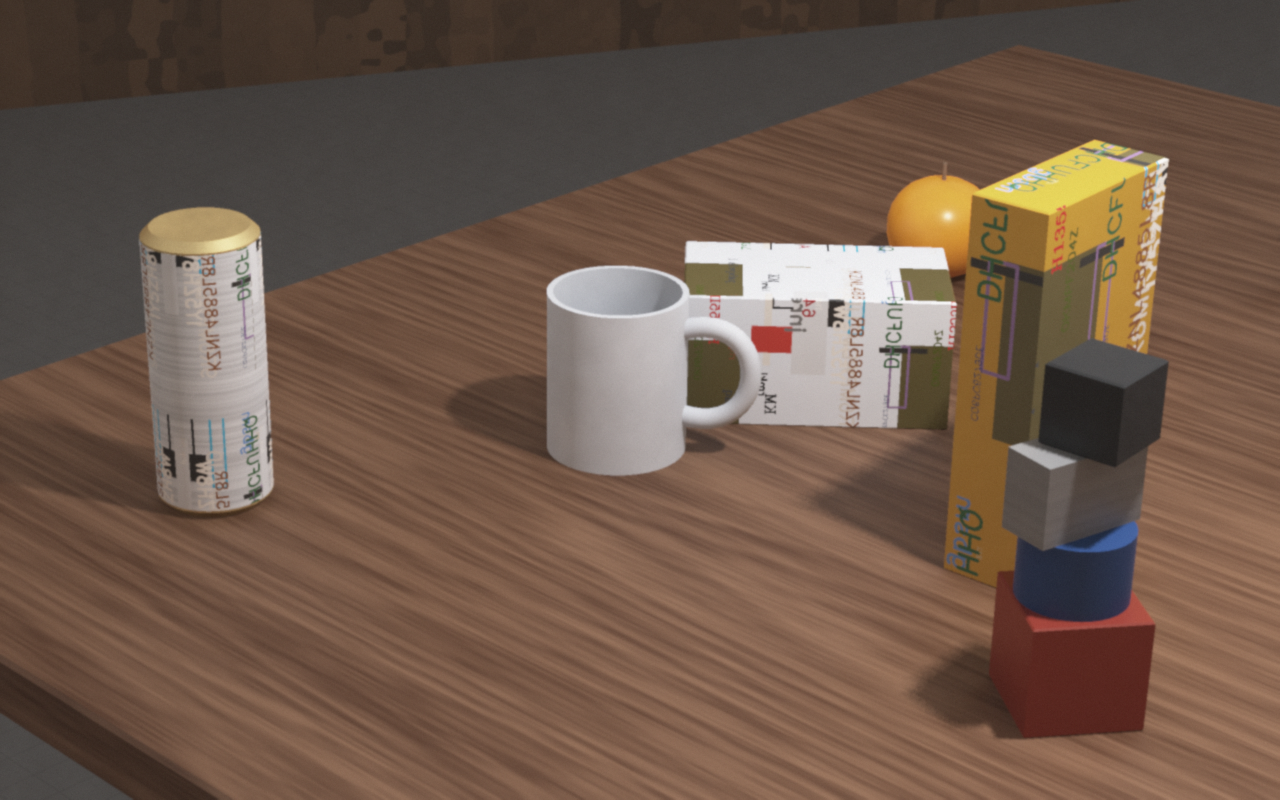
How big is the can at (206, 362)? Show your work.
True span ≈ 14.0 cm
Edge pixels: (198, 208), (214, 516)
Apparent span = √((214 - 198)² + (516 - 208)²) = 308 px
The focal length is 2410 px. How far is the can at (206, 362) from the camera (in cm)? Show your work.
Depth = focal length · true span / apparent span = 2410 · 14.0 / 308 = 109.5 cm
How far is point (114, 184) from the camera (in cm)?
374.3
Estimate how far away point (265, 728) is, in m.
0.941
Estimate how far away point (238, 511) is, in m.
1.106
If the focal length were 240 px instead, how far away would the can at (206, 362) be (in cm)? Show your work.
Depth = focal length · true span / apparent span = 240 · 14.0 / 308 = 10.9 cm
